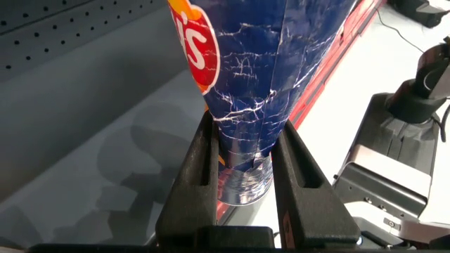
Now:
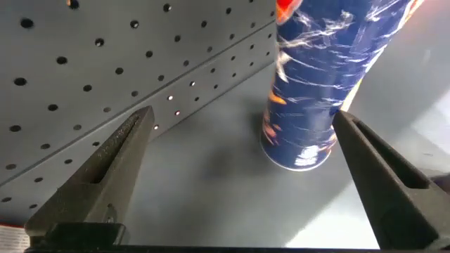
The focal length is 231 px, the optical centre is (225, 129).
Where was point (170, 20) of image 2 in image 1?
out of view
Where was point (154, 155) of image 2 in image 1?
[46, 68]
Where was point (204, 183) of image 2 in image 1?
[86, 80]
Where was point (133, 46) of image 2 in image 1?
out of view
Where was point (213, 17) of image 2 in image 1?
out of view
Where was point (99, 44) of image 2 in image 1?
out of view
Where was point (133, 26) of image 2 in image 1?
out of view
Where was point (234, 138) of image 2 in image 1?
[107, 57]
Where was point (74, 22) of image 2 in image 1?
out of view
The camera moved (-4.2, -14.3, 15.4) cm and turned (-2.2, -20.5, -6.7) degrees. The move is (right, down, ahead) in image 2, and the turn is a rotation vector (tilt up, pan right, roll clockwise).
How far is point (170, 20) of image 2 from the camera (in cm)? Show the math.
Match in image 1: out of view, so can't triangulate
Depth ≈ 16.2 cm
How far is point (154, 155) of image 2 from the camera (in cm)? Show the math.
Match in image 1: (46, 68)
Lens distortion: small
With the camera's turn undone = (46, 68) rotated by (2.2, 20.5, 6.7) degrees = (159, 57)
Disparity in y = 57 - 155 = -98 px
Pixels from centre = 57 - 129 = -72 px
Depth = (focal length * move down - pixels from centre * move ahead) / disparity = (231 * (-14.3) - (-72) * 15.4) / (-98) = (-3303.3 - (-1108.8)) / (-98) = -2194.5 / (-98) = 22.4 cm
